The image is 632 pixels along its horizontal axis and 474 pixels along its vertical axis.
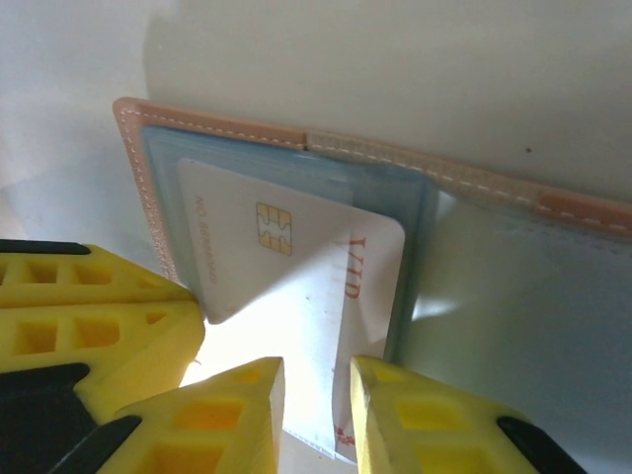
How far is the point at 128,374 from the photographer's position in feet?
0.29

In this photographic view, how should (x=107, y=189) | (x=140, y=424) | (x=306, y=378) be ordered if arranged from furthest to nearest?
(x=107, y=189)
(x=306, y=378)
(x=140, y=424)

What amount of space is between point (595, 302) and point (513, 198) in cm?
2.2

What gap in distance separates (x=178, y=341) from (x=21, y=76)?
110mm

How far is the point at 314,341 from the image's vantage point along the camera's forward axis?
95 millimetres

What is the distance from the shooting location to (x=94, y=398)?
0.267ft

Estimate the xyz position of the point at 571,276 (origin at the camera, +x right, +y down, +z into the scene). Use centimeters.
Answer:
(4.2, 0.6, 6.3)

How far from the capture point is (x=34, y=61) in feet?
0.41

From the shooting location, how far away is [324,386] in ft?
0.34

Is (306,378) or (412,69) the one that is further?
(306,378)

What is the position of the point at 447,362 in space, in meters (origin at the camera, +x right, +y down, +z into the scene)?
(0.030, 0.028, 0.085)

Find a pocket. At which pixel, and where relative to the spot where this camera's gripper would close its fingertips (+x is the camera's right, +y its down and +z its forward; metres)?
[286, 286], offset (-0.008, -0.022, -0.003)

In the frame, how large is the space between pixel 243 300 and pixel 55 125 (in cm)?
9.8

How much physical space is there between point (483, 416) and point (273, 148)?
0.209 ft

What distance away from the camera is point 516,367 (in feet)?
0.25

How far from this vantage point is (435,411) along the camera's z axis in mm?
71

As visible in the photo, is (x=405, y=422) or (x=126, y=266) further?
(x=126, y=266)

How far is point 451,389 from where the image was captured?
7.3 cm
